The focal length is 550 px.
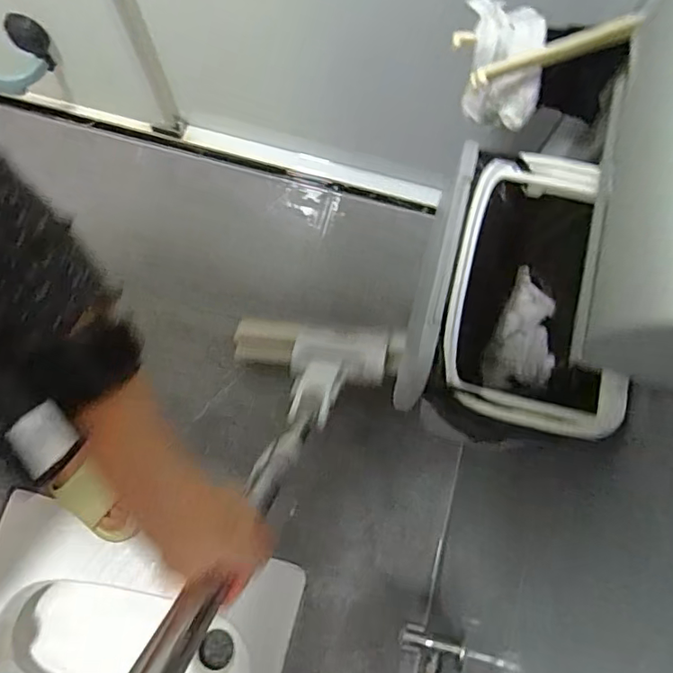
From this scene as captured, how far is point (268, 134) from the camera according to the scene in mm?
1091

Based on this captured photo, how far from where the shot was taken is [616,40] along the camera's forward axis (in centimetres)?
52.9

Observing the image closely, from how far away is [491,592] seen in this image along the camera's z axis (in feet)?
3.017

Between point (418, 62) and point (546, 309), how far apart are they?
0.494m

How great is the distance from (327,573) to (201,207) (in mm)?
733

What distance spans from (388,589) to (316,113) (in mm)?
876

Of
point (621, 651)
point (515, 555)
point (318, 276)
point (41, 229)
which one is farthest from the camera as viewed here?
point (318, 276)

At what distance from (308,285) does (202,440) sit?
34.5 cm

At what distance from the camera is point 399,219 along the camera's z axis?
1.064m

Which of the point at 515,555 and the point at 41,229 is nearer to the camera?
the point at 41,229

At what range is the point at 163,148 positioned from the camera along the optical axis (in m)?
1.089

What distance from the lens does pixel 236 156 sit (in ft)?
3.538

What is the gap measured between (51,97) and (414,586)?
1094mm

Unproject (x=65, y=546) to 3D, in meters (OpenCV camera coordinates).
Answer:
(-0.461, 0.357, 0.933)

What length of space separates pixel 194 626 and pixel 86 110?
1.032 metres

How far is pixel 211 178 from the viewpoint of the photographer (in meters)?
1.099

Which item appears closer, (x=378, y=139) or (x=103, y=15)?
(x=103, y=15)

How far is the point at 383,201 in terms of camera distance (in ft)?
3.525

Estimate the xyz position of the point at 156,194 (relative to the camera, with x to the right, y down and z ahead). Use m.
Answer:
(-0.364, -0.286, 1.108)

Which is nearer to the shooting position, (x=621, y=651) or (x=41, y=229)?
(x=41, y=229)

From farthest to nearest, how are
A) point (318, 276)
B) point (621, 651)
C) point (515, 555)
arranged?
point (318, 276) > point (515, 555) > point (621, 651)

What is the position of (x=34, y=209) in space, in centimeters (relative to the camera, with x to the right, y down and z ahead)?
(-14.3, -6.0, 25.9)

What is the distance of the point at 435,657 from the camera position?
71.7 cm
